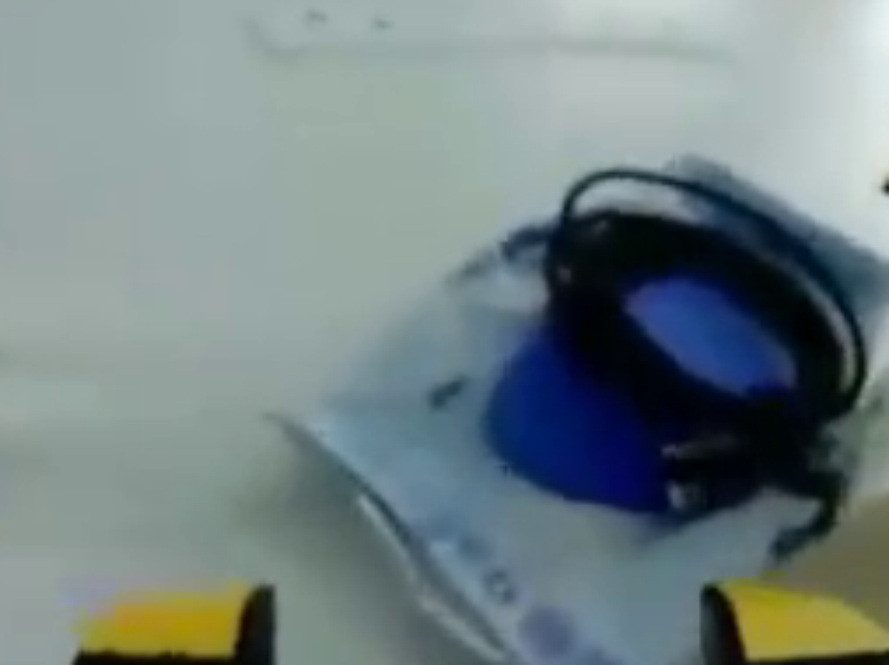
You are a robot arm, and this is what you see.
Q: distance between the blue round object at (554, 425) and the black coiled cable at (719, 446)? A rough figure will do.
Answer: about 4 centimeters
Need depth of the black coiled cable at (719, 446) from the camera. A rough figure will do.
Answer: about 18 centimeters
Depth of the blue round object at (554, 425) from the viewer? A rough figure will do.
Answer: about 19 centimeters
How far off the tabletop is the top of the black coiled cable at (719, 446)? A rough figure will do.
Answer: about 3 centimeters
